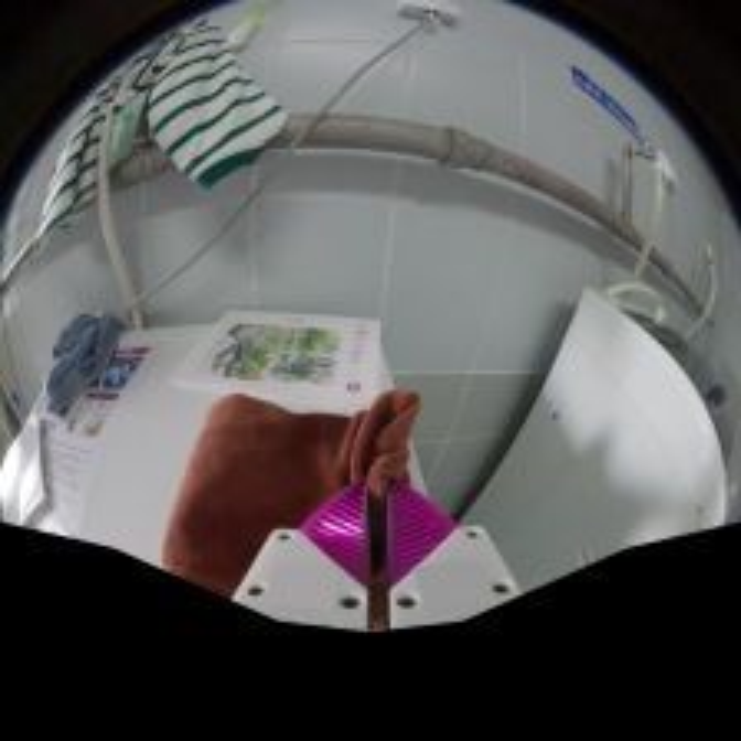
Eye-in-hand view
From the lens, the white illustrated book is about 32.0 centimeters away.
